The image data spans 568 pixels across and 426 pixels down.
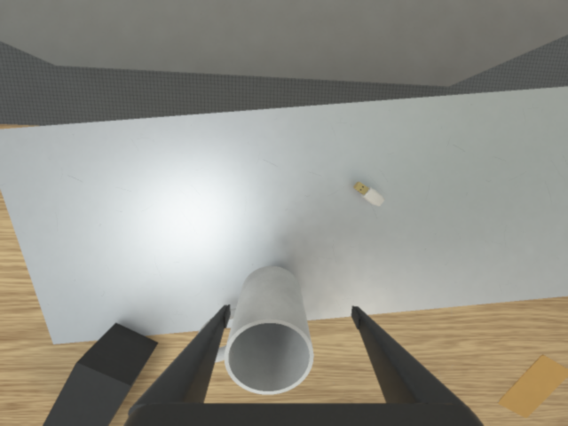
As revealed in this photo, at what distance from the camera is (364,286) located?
10.31 inches

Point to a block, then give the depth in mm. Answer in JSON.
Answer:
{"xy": [101, 379], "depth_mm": 213}

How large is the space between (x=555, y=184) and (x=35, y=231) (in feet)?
1.76

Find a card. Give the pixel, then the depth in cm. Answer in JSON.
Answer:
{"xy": [534, 386], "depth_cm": 30.1}

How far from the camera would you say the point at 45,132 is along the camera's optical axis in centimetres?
21.6

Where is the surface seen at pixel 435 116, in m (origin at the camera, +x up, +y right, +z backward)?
(0.093, 0.146, -0.226)

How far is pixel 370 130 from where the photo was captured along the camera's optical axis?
0.742 feet

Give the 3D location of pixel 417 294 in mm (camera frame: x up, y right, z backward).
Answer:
(-93, 153, -266)

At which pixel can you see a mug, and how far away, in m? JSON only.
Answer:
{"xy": [268, 345], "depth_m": 0.225}

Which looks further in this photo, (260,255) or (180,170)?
(260,255)

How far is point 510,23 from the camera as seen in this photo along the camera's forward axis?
587mm

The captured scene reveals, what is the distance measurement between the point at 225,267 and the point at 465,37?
895 mm

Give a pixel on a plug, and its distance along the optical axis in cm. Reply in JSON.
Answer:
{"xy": [369, 193], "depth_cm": 22.7}

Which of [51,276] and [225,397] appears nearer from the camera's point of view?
[51,276]

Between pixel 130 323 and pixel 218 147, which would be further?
pixel 130 323

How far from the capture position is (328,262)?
0.833ft

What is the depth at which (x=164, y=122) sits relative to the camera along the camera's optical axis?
0.22 meters

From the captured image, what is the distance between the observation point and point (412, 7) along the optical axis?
1.776 ft

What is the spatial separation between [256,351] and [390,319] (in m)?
0.16

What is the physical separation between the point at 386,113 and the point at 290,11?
1.752 feet

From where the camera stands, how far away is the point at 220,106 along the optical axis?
103.5cm
